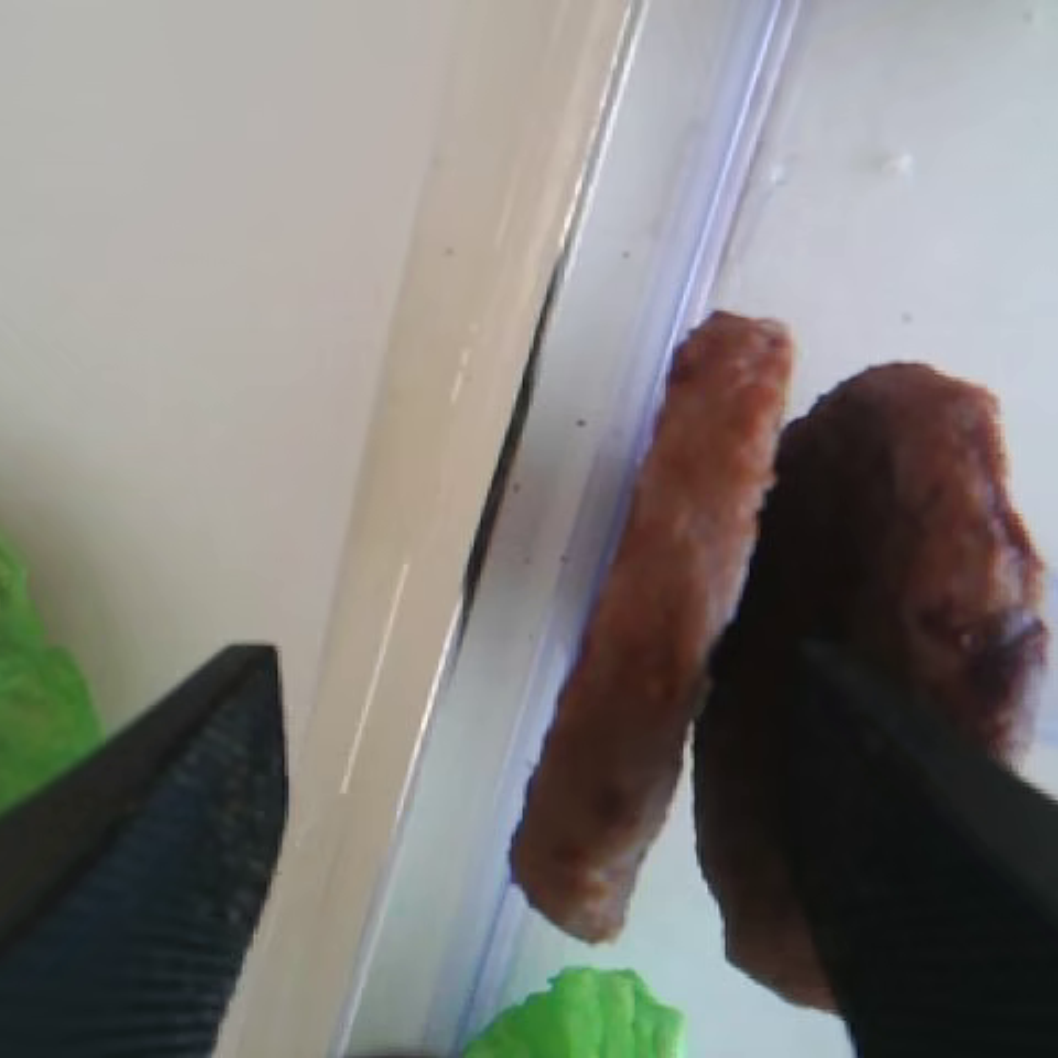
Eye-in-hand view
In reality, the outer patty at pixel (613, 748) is 13 millimeters wide.
